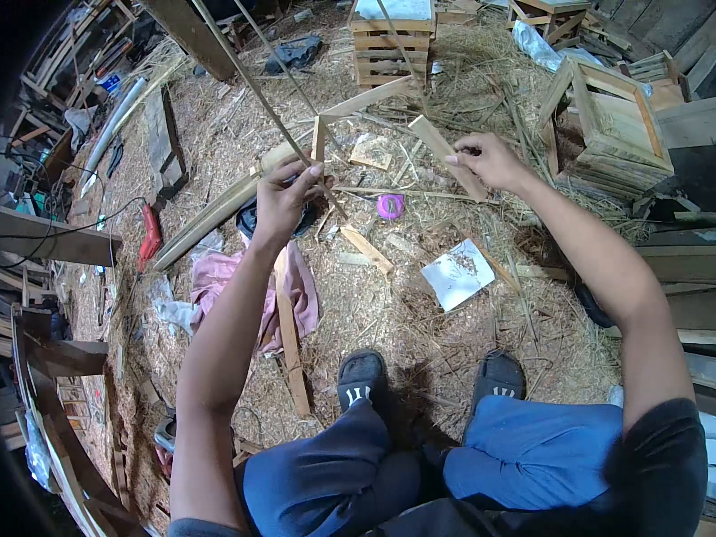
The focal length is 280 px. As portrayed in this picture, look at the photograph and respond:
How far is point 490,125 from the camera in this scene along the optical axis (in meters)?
0.639

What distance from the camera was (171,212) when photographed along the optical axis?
0.798m

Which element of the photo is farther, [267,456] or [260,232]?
[260,232]

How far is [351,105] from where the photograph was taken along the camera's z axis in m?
0.482

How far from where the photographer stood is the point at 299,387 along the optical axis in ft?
1.978

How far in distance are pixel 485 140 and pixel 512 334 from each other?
1.374 ft

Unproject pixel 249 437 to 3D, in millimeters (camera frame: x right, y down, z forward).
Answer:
(-321, 463, 625)

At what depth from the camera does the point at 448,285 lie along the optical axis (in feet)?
1.856

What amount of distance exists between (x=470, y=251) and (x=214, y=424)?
0.557 metres

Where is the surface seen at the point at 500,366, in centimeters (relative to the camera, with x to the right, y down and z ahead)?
(30.3, 21.3, 51.3)

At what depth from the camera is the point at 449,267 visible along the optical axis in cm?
56.7

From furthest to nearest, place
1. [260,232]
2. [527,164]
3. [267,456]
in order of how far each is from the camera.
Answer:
[527,164] > [260,232] > [267,456]

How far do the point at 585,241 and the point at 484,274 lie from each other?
1.043ft

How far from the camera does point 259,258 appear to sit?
0.343 meters

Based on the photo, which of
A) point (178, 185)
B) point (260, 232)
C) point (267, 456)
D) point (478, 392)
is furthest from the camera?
point (178, 185)

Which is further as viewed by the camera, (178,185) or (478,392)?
(178,185)

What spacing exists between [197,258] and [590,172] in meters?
1.039

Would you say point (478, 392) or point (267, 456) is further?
point (478, 392)

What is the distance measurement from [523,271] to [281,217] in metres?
0.517

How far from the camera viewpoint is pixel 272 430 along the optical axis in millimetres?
619

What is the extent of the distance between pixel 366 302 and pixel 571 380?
0.532m

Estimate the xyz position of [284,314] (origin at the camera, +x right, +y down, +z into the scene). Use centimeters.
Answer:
(-17.5, 10.5, 62.9)

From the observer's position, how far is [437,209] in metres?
0.613
